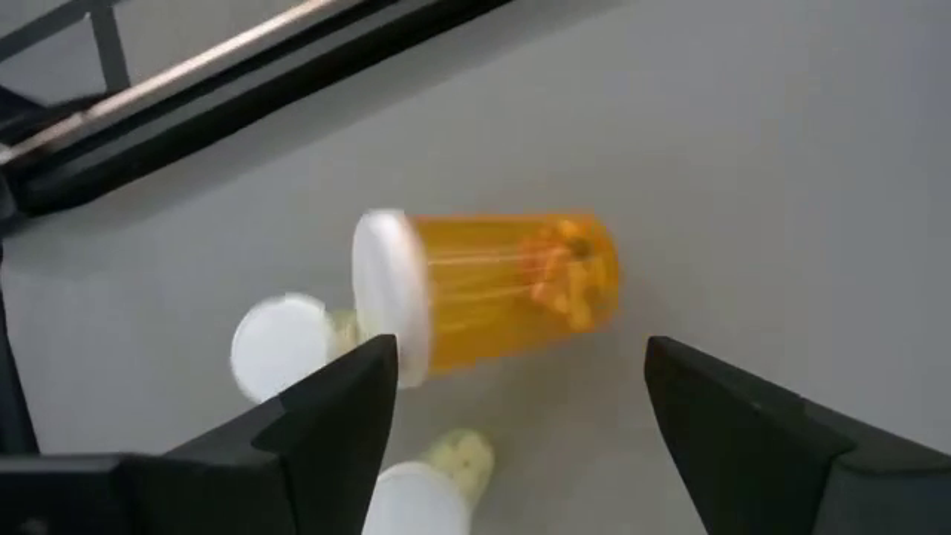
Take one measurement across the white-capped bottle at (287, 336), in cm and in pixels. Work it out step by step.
Actual size ≈ 2.8 cm
Edges: (232, 369), (329, 312)
Size in the image = √((329 − 232)² + (369 − 312)²) = 113 px
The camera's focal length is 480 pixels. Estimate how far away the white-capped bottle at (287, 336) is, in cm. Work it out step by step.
Depth = focal length × actual size / size in the image = 480 × 2.8 / 113 = 11.9 cm
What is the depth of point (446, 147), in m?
0.179
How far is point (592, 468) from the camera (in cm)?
15.9
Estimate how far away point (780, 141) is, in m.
0.158
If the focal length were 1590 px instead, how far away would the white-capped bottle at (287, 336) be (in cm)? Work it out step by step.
Depth = focal length × actual size / size in the image = 1590 × 2.8 / 113 = 39.4 cm
